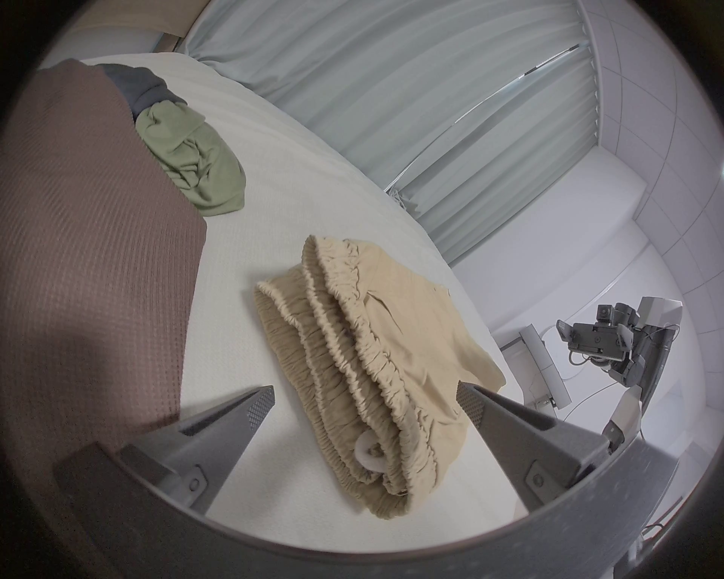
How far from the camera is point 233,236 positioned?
0.13 metres

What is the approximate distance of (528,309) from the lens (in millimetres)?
1913

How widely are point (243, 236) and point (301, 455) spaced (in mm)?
154

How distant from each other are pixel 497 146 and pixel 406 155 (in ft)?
2.45

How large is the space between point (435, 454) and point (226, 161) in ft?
0.83

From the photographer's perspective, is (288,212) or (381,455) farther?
(288,212)

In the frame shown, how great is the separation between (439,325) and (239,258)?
29.1cm

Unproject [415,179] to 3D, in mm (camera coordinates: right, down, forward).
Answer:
(385, -791, 1273)

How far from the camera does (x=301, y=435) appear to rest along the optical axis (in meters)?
0.09

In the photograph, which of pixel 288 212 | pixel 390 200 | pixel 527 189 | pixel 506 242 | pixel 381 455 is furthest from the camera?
pixel 506 242

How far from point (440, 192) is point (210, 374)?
1669 mm

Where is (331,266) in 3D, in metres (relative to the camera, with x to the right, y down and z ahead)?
(-0.015, -0.011, 0.097)

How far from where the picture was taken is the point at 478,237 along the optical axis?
6.171 ft

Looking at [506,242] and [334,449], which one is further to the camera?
[506,242]

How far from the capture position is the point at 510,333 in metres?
2.02

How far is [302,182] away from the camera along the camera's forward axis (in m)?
0.28

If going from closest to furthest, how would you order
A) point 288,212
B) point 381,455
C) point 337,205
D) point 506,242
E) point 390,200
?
point 381,455 → point 288,212 → point 337,205 → point 390,200 → point 506,242

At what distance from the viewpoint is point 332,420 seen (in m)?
0.09

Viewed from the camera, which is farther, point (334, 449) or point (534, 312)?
point (534, 312)

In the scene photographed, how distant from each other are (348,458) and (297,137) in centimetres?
68.8

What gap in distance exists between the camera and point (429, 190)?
4.363 ft

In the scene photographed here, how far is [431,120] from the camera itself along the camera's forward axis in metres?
0.90

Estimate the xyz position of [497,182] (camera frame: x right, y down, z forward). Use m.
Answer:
(1.180, -0.929, 1.353)
